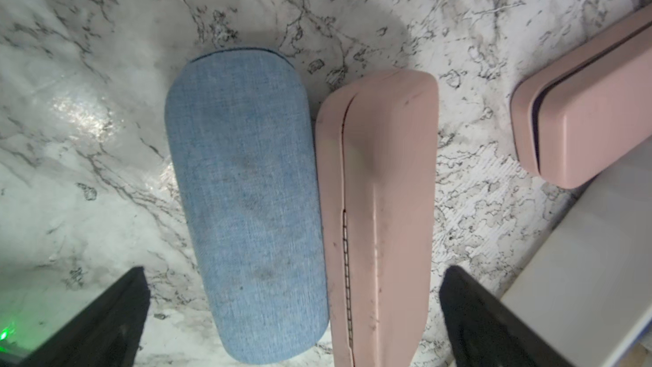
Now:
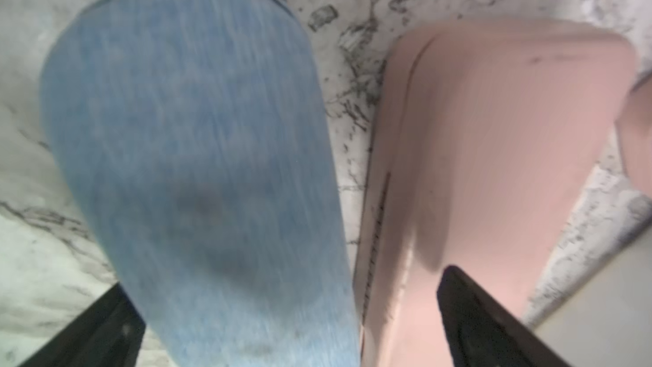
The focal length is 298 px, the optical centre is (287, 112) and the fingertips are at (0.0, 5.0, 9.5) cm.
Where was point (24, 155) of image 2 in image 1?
[140, 154]
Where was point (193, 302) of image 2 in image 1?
[228, 230]
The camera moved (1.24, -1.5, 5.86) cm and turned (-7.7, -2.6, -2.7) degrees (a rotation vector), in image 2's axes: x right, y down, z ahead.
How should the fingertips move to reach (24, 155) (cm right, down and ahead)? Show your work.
Same point in image 1: (140, 154)
Lens distortion: small
Corrected for the turn = (140, 154) rotated by (7.7, 2.6, 2.7) degrees = (157, 107)
Parallax in x = 157 - 24 = 133 px
Pixels from centre = 157 - 287 = -130 px
Depth = (focal length * move right - pixels from centre * move ahead) / parallax = (298 * 1.24 - (-130) * 5.86) / 133 = (369.52 - (-761.8)) / 133 = 1131.32 / 133 = 8.5 cm
Right of the camera = (x - centre x) * depth / focal length = (24 - 287) * 8.5 / 298 = -7.5 cm
Down from the camera = (y - centre y) * depth / focal length = (155 - 112) * 8.5 / 298 = 1.2 cm
From the fingertips = (right, down, depth) - fingertips = (-7.5, 1.2, 8.5) - (0.0, 5.0, 9.5) = (-7.5, -3.8, -1.0) cm
If I closed now, would that point be between the fingertips? no
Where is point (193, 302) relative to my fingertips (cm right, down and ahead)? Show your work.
Same point in image 1: (228, 230)
Lens distortion: small
Corrected for the turn = (228, 230) rotated by (7.7, 2.6, 2.7) degrees = (240, 183)
Parallax in y = 183 - 302 = -119 px
Pixels from centre = 183 - 112 = 71 px
Depth = (focal length * move down - pixels from centre * move ahead) / parallax = (298 * (-1.5) - 71 * 5.86) / (-119) = (-447 - 416.06) / (-119) = -863.06 / (-119) = 7.3 cm
Right of the camera: about -2.3 cm
Down from the camera: about 4.3 cm
From the fingertips = (right, down, depth) - fingertips = (-2.3, 4.3, 7.3) - (0.0, 5.0, 9.5) = (-2.3, -0.7, -2.2) cm
If I closed now, would that point be between the fingertips? maybe
